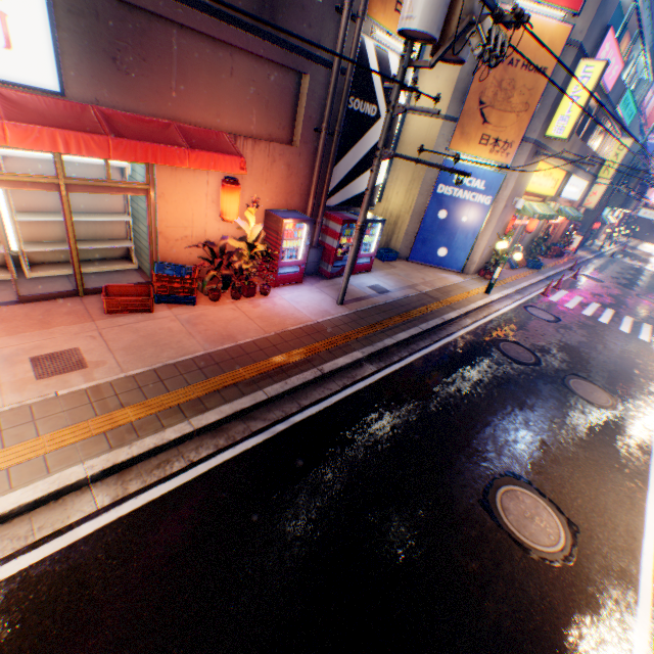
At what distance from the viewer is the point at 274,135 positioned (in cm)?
865

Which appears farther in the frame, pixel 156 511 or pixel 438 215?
pixel 438 215

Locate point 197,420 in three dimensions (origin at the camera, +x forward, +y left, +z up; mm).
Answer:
(5188, 2051, -1483)

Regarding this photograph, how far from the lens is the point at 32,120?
4961 mm

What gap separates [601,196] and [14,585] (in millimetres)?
40959

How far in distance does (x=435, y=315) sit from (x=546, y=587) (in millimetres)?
7516

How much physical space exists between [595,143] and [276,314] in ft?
83.1

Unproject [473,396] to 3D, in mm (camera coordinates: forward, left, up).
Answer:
(7727, -3465, -1654)

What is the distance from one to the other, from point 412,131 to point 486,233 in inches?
216

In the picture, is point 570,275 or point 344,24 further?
point 570,275

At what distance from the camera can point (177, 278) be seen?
24.9 ft

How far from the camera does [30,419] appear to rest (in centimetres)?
459

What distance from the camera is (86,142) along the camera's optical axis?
525cm

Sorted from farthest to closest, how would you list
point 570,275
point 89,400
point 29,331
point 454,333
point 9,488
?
point 570,275
point 454,333
point 29,331
point 89,400
point 9,488

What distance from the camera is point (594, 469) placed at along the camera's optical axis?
6.53 meters

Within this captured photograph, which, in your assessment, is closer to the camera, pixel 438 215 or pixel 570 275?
pixel 438 215

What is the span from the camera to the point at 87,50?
18.4 feet

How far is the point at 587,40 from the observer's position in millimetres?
11633

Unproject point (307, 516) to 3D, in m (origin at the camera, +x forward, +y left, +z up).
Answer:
(4.50, 0.27, -2.61)

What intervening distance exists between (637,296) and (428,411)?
74.5 ft

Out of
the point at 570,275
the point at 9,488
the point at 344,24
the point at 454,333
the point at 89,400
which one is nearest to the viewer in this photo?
the point at 9,488

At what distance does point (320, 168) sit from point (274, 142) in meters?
1.42

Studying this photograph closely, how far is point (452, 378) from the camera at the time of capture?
819cm
